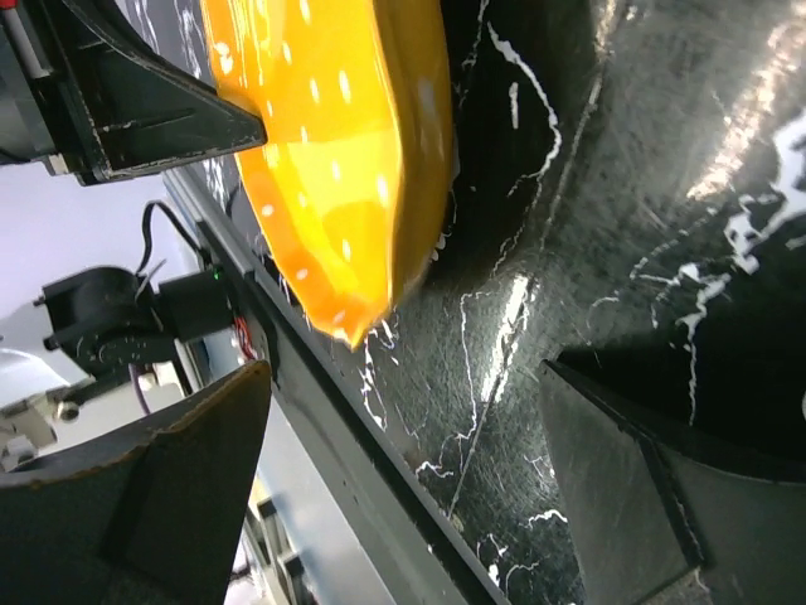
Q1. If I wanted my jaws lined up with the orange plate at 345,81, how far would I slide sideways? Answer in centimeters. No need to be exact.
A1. Left: 2 cm

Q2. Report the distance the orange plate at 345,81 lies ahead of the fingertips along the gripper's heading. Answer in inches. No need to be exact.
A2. 3 in

